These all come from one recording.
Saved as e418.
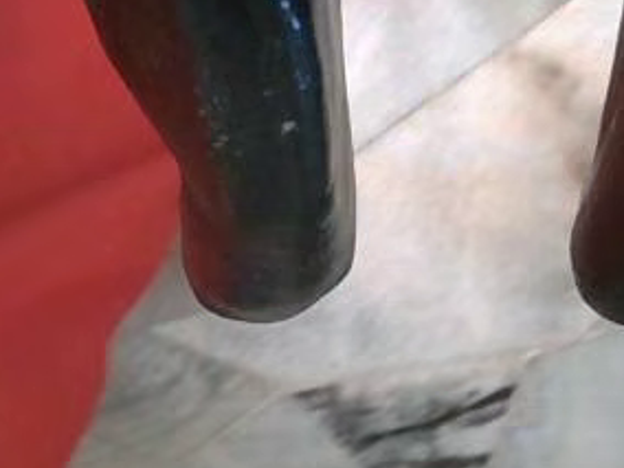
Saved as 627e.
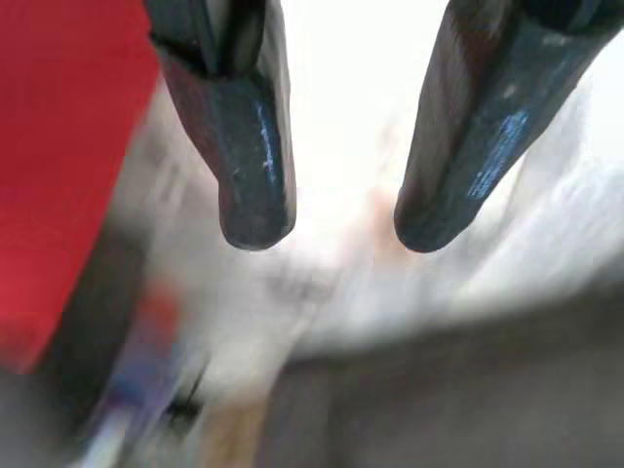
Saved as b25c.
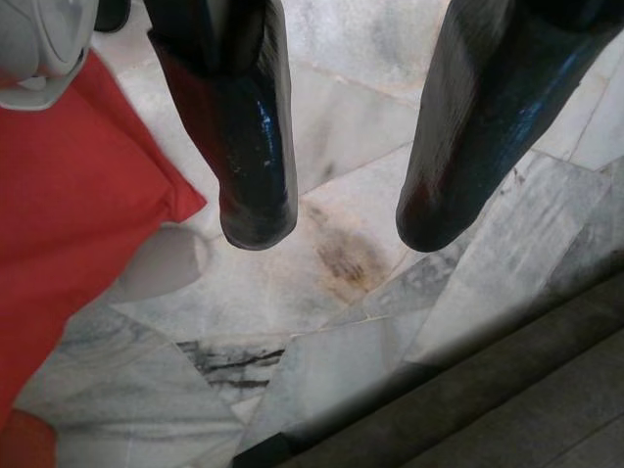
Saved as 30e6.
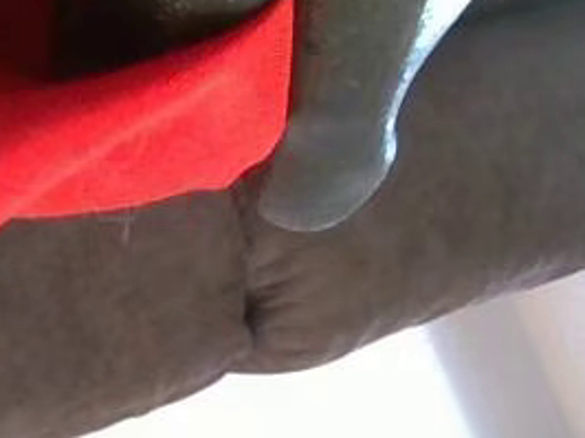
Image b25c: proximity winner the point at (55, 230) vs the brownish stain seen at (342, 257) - the point at (55, 230)
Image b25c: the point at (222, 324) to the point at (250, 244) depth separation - 612 mm
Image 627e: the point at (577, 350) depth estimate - 830 mm
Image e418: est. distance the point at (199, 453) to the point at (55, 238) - 428 mm
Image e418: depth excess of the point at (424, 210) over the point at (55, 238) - 311 mm
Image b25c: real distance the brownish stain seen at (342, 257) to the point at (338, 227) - 64 mm
